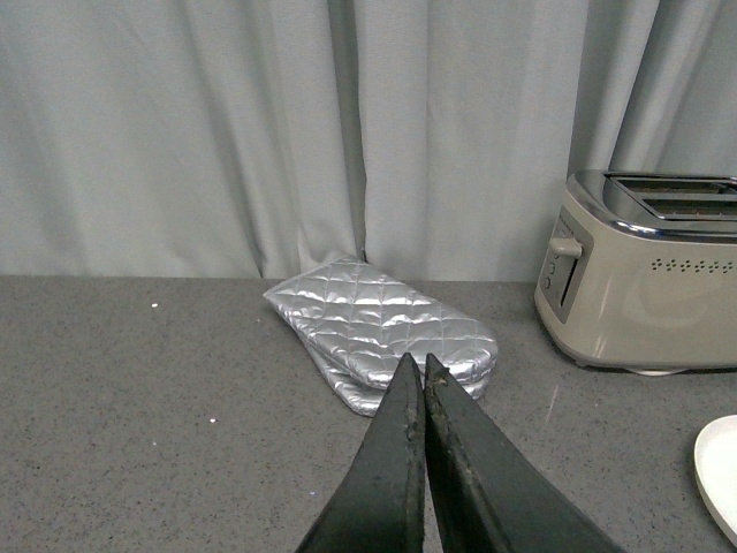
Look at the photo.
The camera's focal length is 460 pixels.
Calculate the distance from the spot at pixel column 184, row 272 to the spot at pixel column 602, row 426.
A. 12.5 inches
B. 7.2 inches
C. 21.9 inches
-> C
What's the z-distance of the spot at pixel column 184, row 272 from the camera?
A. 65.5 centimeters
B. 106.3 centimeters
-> A
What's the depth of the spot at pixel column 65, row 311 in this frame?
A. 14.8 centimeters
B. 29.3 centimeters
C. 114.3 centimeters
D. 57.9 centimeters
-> D
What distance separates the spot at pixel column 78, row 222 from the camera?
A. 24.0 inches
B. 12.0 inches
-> A
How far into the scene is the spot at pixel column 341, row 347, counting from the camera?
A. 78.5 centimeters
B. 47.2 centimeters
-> B
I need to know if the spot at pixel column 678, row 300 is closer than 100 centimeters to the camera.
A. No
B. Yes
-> B
